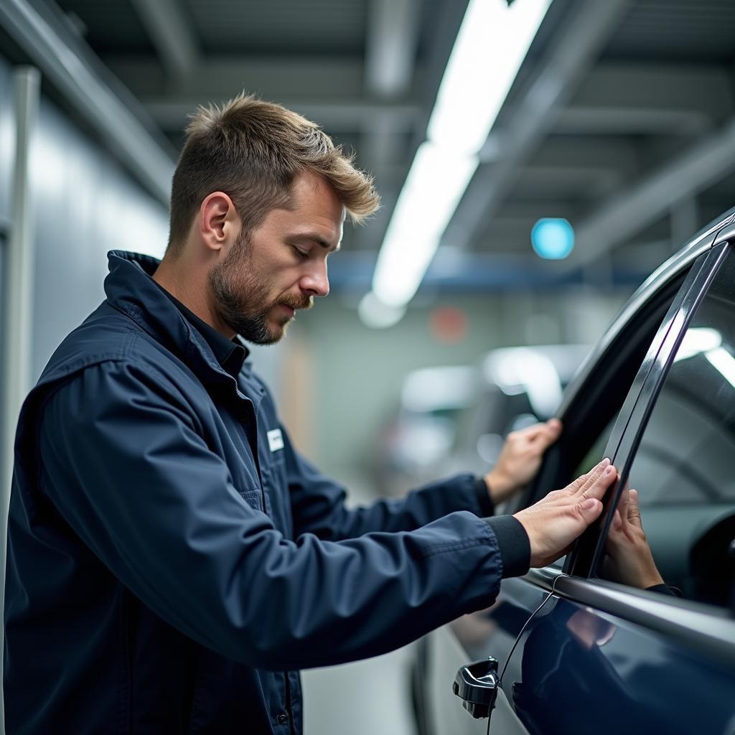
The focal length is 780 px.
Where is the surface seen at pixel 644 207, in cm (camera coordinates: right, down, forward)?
(243, -140, 684)

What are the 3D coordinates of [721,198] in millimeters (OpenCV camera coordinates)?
(3729, -1783, 8242)

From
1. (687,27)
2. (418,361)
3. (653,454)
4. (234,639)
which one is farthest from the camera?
(418,361)

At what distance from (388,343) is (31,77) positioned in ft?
43.8

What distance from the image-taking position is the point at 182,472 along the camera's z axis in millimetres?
1093

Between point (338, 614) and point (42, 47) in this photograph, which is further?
point (42, 47)

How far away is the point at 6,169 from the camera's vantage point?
103 inches

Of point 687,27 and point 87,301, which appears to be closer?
point 87,301

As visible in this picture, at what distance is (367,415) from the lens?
1616cm

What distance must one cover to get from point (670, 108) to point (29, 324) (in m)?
4.23

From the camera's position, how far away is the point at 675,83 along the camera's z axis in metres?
5.09

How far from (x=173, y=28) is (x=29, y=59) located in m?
1.68

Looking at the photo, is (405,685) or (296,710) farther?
(405,685)

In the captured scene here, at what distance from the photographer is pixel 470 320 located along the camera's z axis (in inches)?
624

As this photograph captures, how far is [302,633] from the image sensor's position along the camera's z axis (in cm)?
105

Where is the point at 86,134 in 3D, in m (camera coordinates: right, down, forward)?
(-1.22, -1.01, 3.40)

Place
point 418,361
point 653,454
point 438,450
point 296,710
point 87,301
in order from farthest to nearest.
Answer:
point 418,361
point 438,450
point 87,301
point 653,454
point 296,710

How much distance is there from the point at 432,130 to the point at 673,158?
2743 millimetres

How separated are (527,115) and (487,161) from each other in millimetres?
895

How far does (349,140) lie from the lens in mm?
6434

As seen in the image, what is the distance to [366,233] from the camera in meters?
9.59

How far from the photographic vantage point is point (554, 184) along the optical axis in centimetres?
797

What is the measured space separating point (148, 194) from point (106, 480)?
11.6ft
